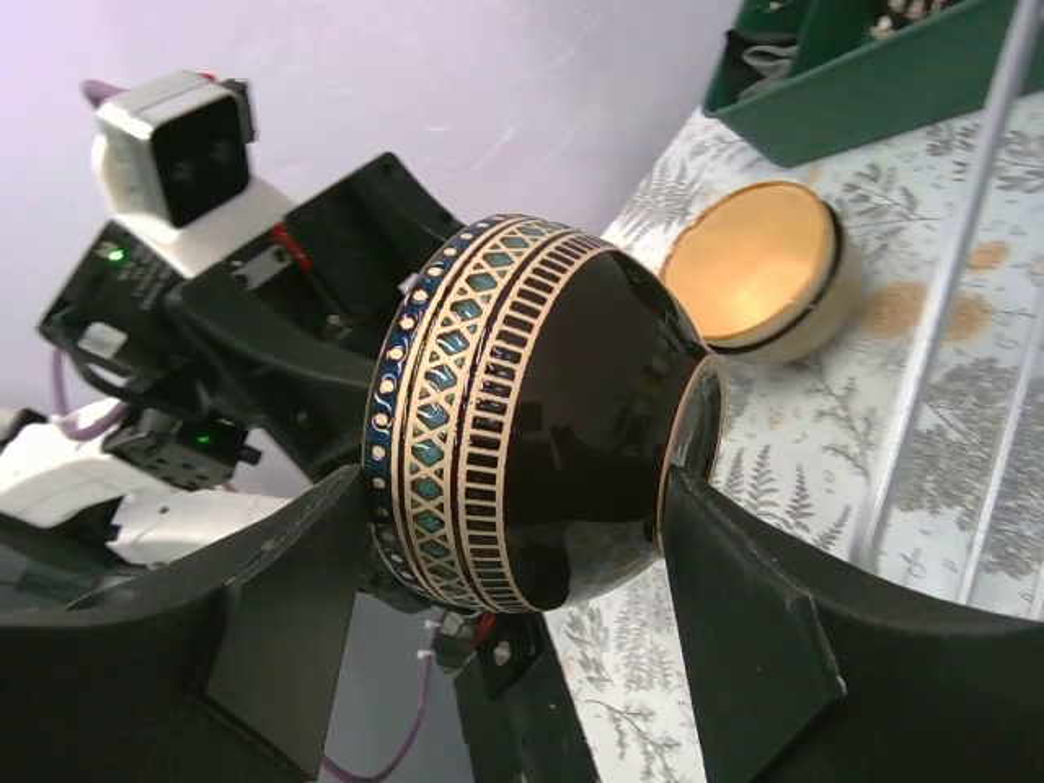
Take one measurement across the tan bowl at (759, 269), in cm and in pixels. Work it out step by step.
Real span ~ 11.8 cm
Edge pixels: (717, 203), (819, 347)
Apparent span = sqrt((819 - 717)**2 + (347 - 203)**2) = 176 px
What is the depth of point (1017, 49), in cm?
28.4
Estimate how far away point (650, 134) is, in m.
0.72
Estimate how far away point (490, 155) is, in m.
0.69
